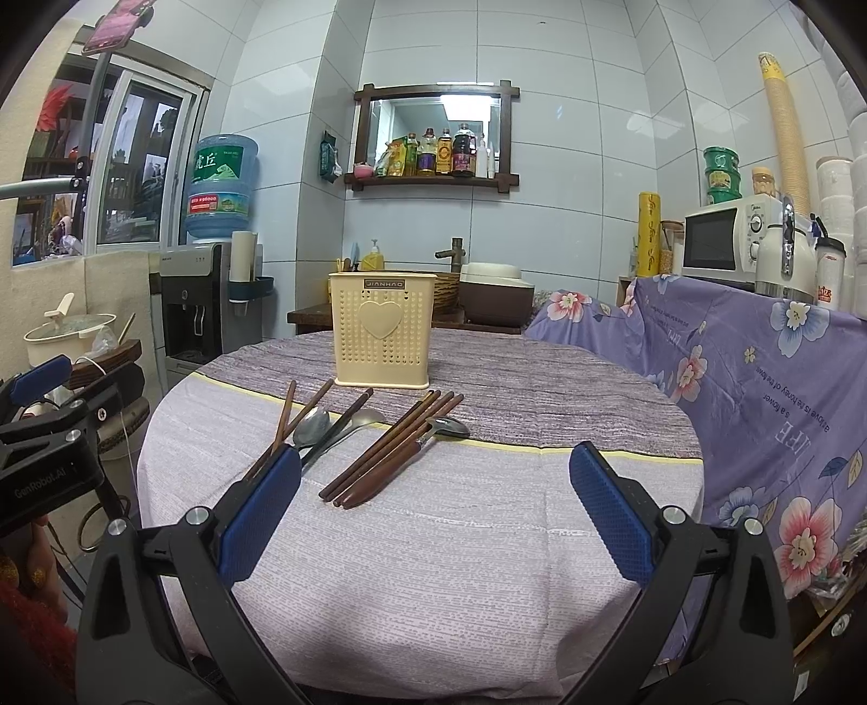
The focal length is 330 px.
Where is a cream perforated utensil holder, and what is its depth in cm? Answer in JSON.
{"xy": [380, 312], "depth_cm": 42.9}
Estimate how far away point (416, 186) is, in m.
1.372
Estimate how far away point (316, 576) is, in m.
0.151
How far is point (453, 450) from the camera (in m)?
0.310
